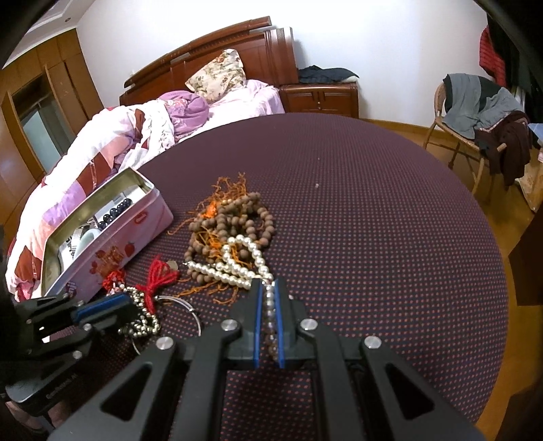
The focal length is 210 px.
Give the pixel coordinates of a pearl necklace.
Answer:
(238,268)

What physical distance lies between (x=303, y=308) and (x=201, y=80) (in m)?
1.684

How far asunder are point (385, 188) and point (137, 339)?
27.5 cm

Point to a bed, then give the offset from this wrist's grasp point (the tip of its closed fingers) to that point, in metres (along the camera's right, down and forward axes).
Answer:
(135, 135), offset (-0.620, -0.500, 0.653)

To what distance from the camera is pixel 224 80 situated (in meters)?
1.141

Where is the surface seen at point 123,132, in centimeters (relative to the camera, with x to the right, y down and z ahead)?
(-63.7, -44.9, 69.9)

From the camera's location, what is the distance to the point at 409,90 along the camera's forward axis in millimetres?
1107

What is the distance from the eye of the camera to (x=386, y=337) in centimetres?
10.4

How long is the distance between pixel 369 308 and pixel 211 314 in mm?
113

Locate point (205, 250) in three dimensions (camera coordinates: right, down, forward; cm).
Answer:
(-4.9, 1.5, 16.7)

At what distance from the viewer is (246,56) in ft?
3.753

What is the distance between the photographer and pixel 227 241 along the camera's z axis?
0.530 feet

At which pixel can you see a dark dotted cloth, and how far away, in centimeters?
(373,220), 16.6 centimeters

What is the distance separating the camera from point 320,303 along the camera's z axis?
0.435ft

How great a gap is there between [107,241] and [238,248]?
144 mm

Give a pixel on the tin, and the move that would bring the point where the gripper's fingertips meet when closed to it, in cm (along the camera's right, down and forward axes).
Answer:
(135,237), offset (-14.3, -3.0, 6.9)

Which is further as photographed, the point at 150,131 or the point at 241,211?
the point at 150,131

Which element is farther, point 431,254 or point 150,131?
point 150,131

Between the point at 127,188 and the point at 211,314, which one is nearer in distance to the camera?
the point at 211,314

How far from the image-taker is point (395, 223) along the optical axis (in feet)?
0.517

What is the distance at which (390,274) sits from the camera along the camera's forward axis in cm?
13.1
